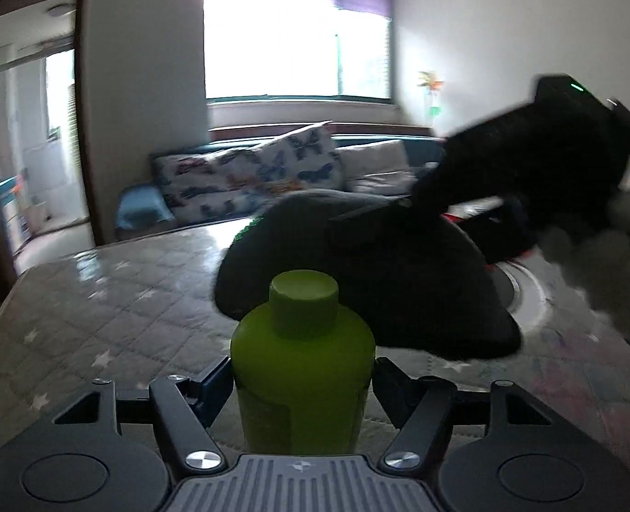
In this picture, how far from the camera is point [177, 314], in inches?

11.7 in

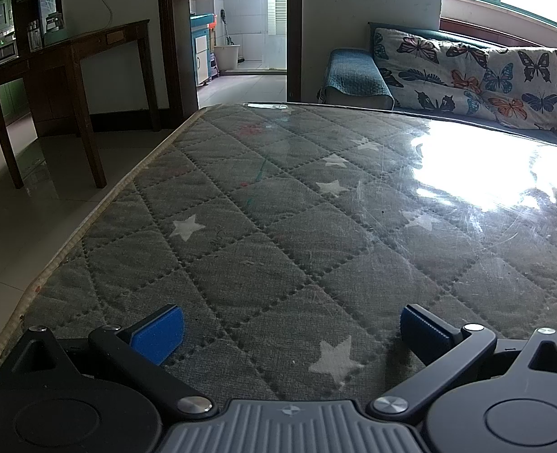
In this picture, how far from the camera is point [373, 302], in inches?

6.0 in

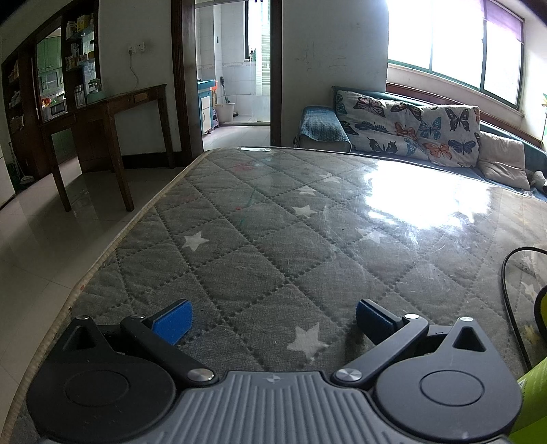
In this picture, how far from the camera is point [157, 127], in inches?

43.4 in

